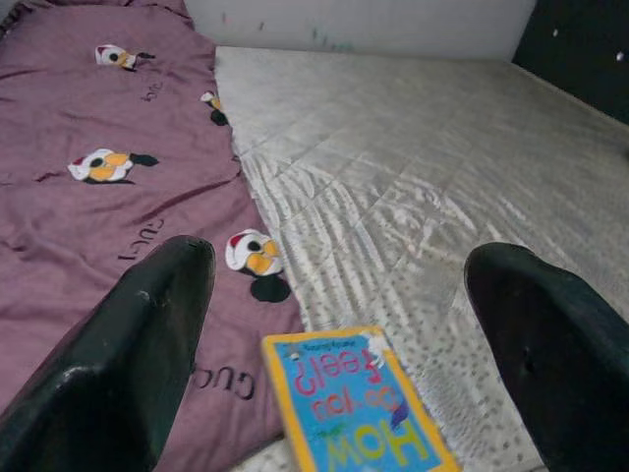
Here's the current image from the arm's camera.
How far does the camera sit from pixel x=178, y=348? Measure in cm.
8.1cm.

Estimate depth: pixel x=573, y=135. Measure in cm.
112.0cm.

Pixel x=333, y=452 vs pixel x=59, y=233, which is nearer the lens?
Pixel x=333, y=452.

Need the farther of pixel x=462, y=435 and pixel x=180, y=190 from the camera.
Pixel x=180, y=190.

